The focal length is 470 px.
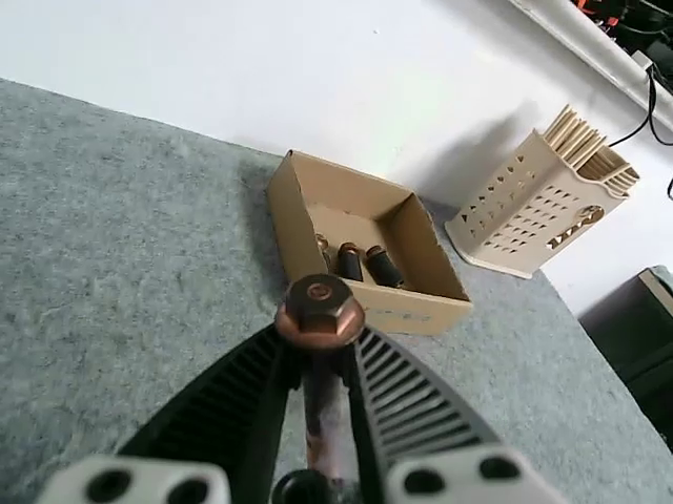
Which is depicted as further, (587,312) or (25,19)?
(587,312)

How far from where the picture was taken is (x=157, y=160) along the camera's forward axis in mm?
389

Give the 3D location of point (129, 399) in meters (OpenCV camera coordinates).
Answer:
(-0.109, 0.078, 0.252)

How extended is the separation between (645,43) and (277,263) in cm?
48.0

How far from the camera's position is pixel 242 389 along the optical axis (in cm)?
9.8

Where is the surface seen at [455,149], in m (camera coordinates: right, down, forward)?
(0.144, -0.124, 0.577)

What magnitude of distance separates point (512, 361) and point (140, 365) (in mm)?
359

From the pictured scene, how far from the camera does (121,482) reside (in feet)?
0.23

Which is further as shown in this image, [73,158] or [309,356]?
[73,158]

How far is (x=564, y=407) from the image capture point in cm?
47.2

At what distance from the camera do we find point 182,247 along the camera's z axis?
34.4cm

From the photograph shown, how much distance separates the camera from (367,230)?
0.49 metres

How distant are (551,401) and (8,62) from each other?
550 mm

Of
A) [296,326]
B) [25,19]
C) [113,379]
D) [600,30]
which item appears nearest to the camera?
[296,326]

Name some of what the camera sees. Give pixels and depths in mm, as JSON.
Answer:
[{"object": "copper bolt", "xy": [319, 309], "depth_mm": 113}]

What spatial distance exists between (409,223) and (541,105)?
228 mm

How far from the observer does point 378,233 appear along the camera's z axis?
504mm

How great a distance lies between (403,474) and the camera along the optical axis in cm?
7.1
